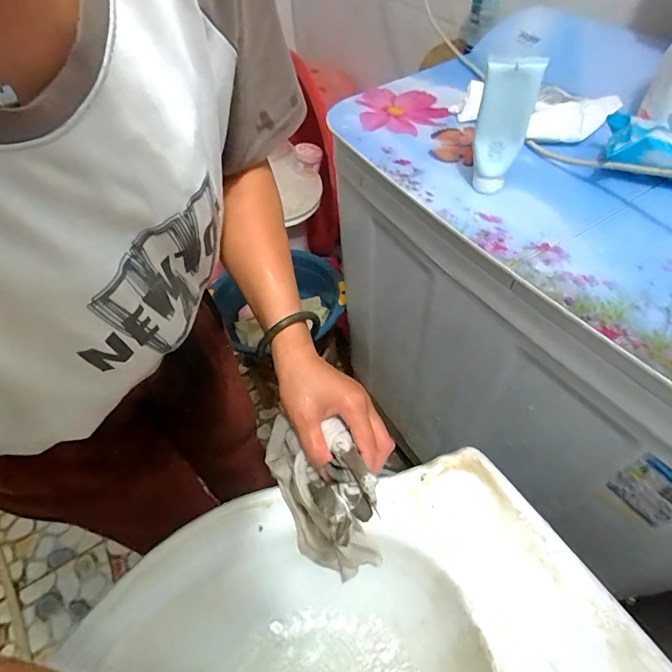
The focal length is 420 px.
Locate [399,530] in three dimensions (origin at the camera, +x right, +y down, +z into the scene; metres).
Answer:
(0.066, 0.201, 0.431)

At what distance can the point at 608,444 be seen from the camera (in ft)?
1.59

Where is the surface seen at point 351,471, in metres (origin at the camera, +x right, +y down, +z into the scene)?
(0.013, 0.114, 0.355)

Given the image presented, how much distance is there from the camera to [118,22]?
8.18 inches

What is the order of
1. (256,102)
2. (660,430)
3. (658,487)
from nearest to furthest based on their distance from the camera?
(256,102) → (660,430) → (658,487)

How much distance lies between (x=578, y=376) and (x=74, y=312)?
483 millimetres

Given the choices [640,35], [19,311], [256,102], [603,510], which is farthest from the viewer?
[640,35]

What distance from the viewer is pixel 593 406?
1.557 feet

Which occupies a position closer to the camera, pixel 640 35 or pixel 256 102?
pixel 256 102

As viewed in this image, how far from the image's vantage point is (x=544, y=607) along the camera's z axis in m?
0.38

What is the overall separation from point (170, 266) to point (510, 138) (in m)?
0.41

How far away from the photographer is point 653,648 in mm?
357

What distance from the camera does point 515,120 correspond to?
0.47 m

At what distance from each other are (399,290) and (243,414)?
1.240 feet

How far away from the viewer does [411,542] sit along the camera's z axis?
42.5 centimetres

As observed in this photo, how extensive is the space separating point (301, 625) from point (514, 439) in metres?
0.39

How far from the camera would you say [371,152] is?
631 millimetres

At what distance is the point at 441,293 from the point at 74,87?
0.51 metres

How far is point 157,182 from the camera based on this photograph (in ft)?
0.83

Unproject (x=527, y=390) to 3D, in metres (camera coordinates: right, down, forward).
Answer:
(0.255, 0.072, 0.560)

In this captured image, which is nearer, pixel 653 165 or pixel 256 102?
pixel 256 102

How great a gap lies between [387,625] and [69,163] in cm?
50.3
